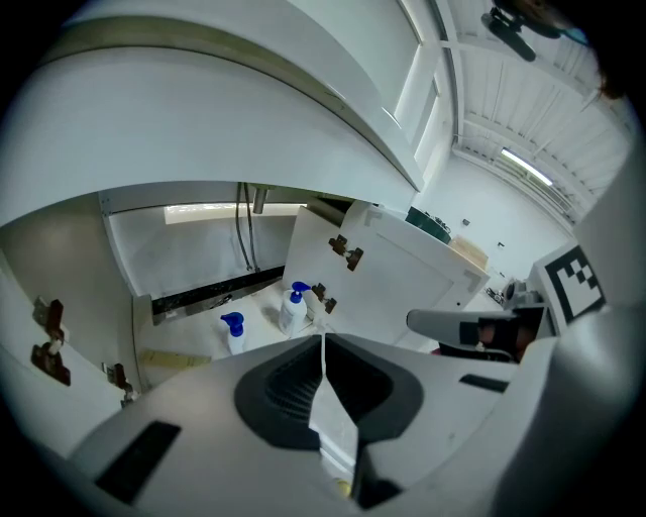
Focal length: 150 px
quick q: the spot at <196, 294> under 40 centimetres from the cam?
Answer: no
Depth reading at the pipes seen at <249, 227>? Write numbers in words.
Answer: fifty-four centimetres
What's the distance from my viewpoint to the spot at <225, 232>? Write numbers in words.
Answer: fifty-seven centimetres
I'd like to know the distance between the spot at <373, 195> and the pipes seen at <249, 227>. Write numbers in words.
Answer: forty-five centimetres
Depth-wise, the spot at <373, 195> or the spot at <263, 363>: which comes first?
Answer: the spot at <263, 363>
How far into the scene is the spot at <377, 284>, counting from the camera? Write numbers in words.
Answer: thirty-five centimetres
The spot at <243, 331> nearer to the lens than the spot at <314, 223>?
Answer: yes
Say how far the spot at <263, 363> is from the spot at <377, 284>. Write numbers in words.
Answer: thirty-three centimetres
